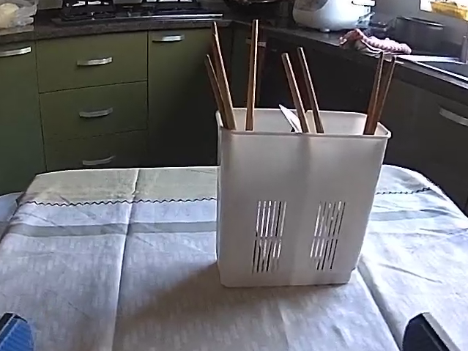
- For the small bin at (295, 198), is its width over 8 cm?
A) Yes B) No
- A
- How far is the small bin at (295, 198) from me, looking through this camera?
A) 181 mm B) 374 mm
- B
